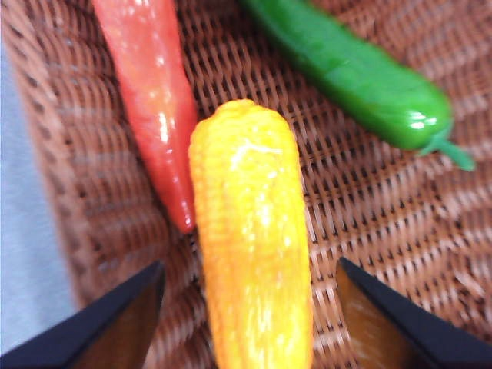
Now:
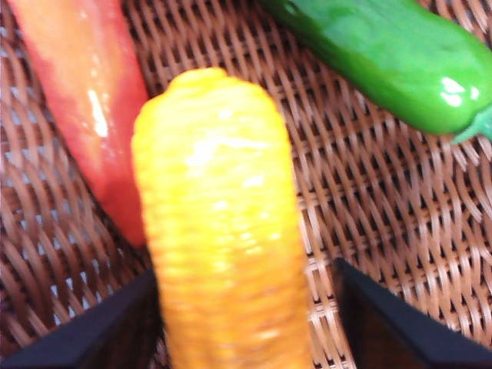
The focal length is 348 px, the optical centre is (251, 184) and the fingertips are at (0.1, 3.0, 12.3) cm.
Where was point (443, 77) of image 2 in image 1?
[409, 109]
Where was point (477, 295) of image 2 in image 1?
[444, 277]
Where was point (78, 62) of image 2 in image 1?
[154, 92]
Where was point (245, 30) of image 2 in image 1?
[267, 72]
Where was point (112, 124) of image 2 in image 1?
[174, 137]
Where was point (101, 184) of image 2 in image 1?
[162, 180]
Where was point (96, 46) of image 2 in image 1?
[168, 82]
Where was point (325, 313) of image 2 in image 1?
[326, 289]
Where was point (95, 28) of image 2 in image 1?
[167, 70]
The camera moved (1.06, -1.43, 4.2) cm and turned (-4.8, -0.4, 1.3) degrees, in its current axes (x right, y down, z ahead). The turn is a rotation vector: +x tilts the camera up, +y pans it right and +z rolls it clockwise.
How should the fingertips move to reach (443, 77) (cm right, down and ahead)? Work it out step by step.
In image 1: (409, 109)
Lens distortion: small
Without the rotation = (409, 109) rotated by (4.8, 0.4, -1.3) degrees = (413, 74)
Parallax in x = 413 − 443 = -30 px
Pixels from centre = 413 − 251 = 162 px
Depth = (focal length × move right − pixels from centre × move ahead) ÷ parallax = (348 × 1.06 − 162 × 4.2) ÷ (-30) = (368.88 − 680.4) ÷ (-30) = -311.52 ÷ (-30) = 10.4 cm
Right of the camera = (x − centre x) × depth ÷ focal length = (443 − 251) × 10.4 ÷ 348 = 5.7 cm
Down from the camera = (y − centre y) × depth ÷ focal length = (77 − 184) × 10.4 ÷ 348 = -3.2 cm
From the fingertips = (right, down, depth) − fingertips = (5.7, -3.2, 10.4) − (0.1, 3.0, 12.3) = (5.6, -6.2, -1.9) cm
Between the fingers? no
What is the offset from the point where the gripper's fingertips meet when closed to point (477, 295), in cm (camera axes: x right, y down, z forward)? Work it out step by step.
In image 1: (444, 277)
Lens distortion: small
Without the rotation = (444, 277) rotated by (4.8, 0.4, -1.3) degrees = (445, 242)
Parallax in y = 242 − 295 = -53 px
Pixels from centre = 242 − 184 = 58 px
Depth = (focal length × move down − pixels from centre × move ahead) ÷ parallax = (348 × (-1.43) − 58 × 4.2) ÷ (-53) = (-497.64 − 243.6) ÷ (-53) = -741.24 ÷ (-53) = 14.0 cm
Right of the camera = (x − centre x) × depth ÷ focal length = (477 − 251) × 14.0 ÷ 348 = 9.1 cm
Down from the camera = (y − centre y) × depth ÷ focal length = (295 − 184) × 14.0 ÷ 348 = 4.5 cm
From the fingertips = (right, down, depth) − fingertips = (9.1, 4.5, 14.0) − (0.1, 3.0, 12.3) = (9.0, 1.5, 1.7) cm
Between the fingers? no
